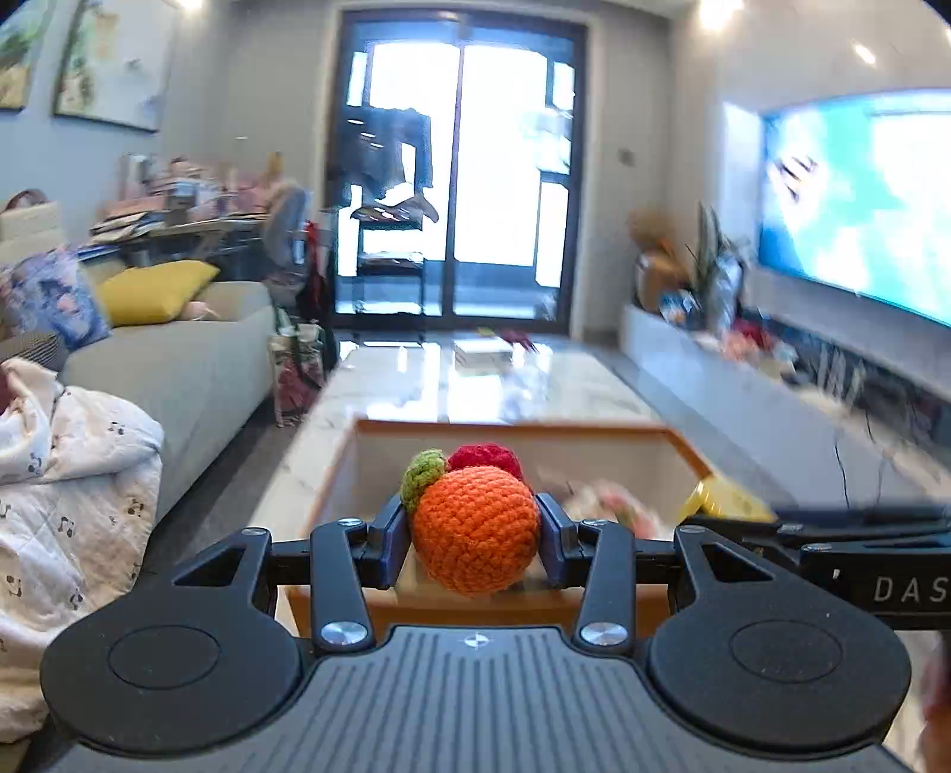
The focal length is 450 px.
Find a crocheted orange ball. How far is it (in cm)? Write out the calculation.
Pixel: (476, 519)
Edges: (415, 546), (538, 515)
Size in the image = sqrt((538 - 415)**2 + (546 - 515)**2) = 127 px
Physical size ~ 3.5 cm
Distance = focal length * physical size / size in the image = 450 * 3.5 / 127 = 12.4 cm
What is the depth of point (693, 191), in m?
2.044
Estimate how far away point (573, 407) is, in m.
0.682
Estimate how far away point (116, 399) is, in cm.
55.3
